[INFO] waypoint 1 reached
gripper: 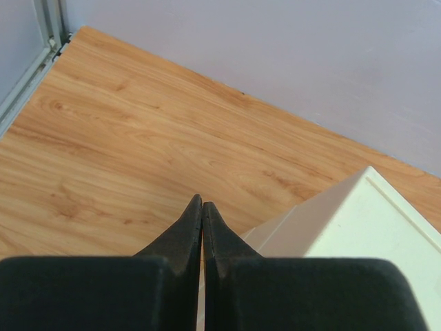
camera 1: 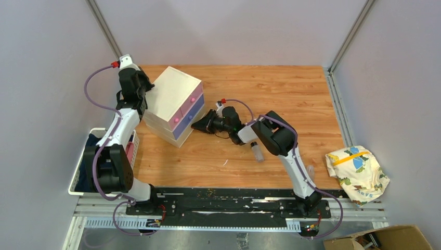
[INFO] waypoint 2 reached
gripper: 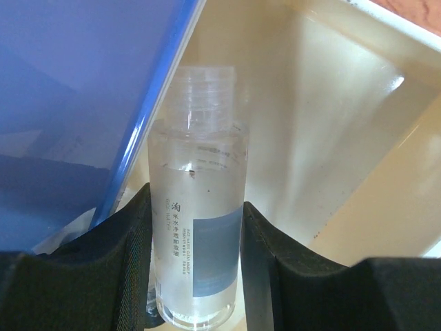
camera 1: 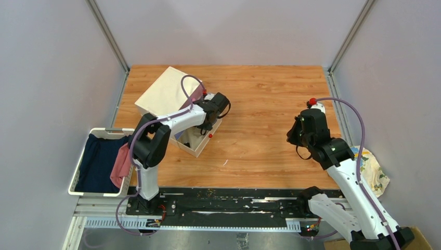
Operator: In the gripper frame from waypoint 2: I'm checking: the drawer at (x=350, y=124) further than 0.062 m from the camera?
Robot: yes
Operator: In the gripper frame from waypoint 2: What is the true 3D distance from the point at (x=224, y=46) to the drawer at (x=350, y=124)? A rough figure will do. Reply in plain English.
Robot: My estimate is 0.08 m.
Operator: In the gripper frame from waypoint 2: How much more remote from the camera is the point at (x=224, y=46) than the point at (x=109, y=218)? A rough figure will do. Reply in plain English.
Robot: Roughly 0.05 m farther from the camera.
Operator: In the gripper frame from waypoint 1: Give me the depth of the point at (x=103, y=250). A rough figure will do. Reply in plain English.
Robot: 0.33 m or so.
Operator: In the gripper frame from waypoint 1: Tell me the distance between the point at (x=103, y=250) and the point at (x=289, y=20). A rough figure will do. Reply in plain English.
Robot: About 0.36 m, straight-line.
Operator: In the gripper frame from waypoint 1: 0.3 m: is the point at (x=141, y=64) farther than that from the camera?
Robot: yes
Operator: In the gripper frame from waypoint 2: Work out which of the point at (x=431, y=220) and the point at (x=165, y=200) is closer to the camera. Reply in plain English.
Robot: I'd say the point at (x=431, y=220).
